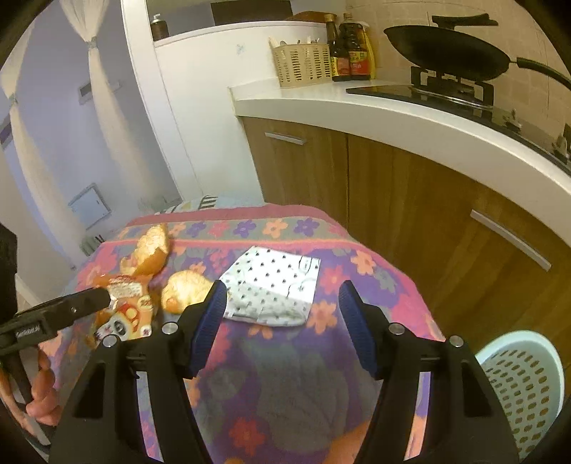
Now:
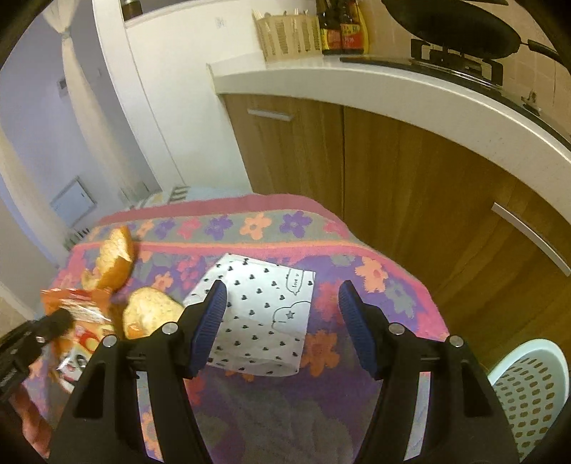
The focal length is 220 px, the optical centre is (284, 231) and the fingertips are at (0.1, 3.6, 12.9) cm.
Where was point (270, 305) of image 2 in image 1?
[286, 281]
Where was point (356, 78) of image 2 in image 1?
[358, 111]
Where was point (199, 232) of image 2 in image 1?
[227, 232]
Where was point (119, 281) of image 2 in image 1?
[157, 268]
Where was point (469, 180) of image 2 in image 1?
[451, 191]
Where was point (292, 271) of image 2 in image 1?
[303, 258]
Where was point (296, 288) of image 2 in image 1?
[306, 270]
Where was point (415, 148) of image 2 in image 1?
[406, 167]
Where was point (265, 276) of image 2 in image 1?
[283, 261]
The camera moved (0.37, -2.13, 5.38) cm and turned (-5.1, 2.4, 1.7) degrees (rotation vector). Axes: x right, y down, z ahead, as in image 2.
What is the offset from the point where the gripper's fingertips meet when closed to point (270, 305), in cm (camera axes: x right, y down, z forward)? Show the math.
In image 1: (286, 281)
Lens distortion: small
Without the rotation = (286, 281) rotated by (5.1, -2.4, -1.7) degrees = (278, 261)
Parallax in y = 261 − 305 = -44 px
Pixels from centre = 261 − 231 = 30 px
Depth = (focal length × move down − pixels from centre × move ahead) ÷ parallax = (220 × (-2.13) − 30 × 5.38) ÷ (-44) = (-468.6 − 161.4) ÷ (-44) = -630 ÷ (-44) = 14.3 cm
Right of the camera ≈ -1.0 cm
Down from the camera ≈ 5.0 cm
Offset = (right, down, depth) − fingertips = (-1.0, 5.0, 14.3) − (0.1, 3.6, 12.9) = (-1.1, 1.4, 1.4) cm
If I closed now, would that point be between the fingertips? maybe
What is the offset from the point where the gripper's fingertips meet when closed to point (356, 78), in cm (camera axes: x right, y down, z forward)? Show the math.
In image 1: (358, 111)
Lens distortion: too large to triangulate
Depth by eye ≈ 20.0 cm
Right of the camera ≈ 8.4 cm
Down from the camera ≈ -17.8 cm
Offset = (right, down, depth) − fingertips = (8.4, -17.8, 20.0) − (0.1, 3.6, 12.9) = (8.3, -21.4, 7.1) cm
If I closed now, would that point be between the fingertips? no
